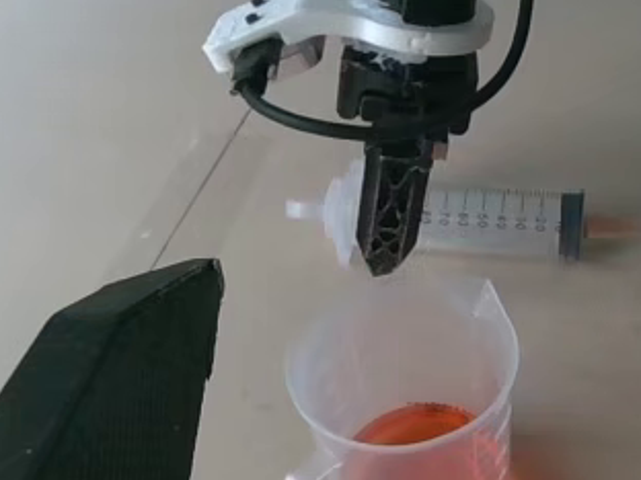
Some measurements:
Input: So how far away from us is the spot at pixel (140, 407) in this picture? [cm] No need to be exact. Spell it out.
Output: eight centimetres
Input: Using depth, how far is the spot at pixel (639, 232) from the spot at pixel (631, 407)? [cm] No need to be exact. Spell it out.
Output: eleven centimetres
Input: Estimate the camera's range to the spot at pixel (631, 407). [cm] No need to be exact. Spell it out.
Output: thirty-two centimetres
